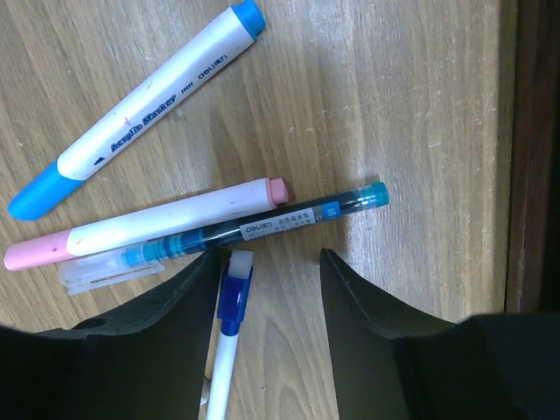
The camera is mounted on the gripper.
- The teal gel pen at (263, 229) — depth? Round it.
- 14 cm.
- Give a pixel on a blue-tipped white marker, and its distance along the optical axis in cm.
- (141, 115), 12 cm
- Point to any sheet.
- Can't see any sheet.
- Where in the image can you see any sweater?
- No sweater in view.
